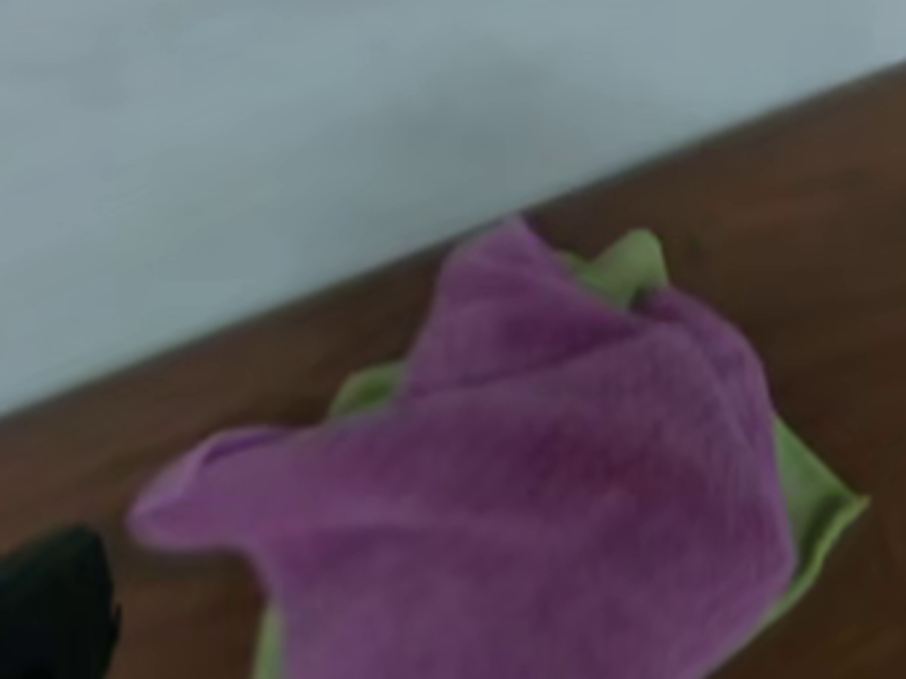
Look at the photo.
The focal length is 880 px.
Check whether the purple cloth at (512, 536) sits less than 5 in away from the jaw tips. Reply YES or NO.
NO.
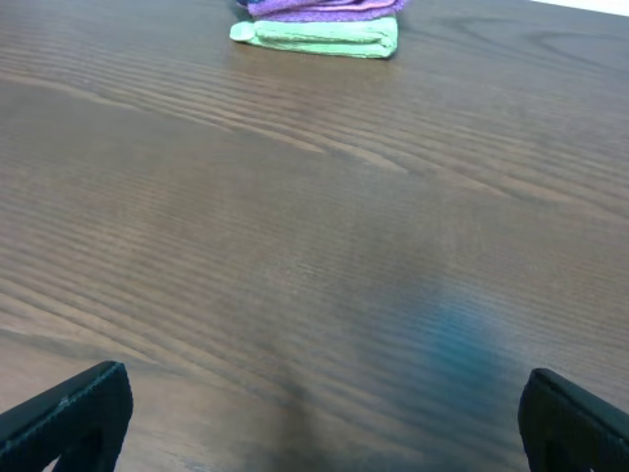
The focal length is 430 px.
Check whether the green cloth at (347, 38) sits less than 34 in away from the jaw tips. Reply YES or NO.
YES.
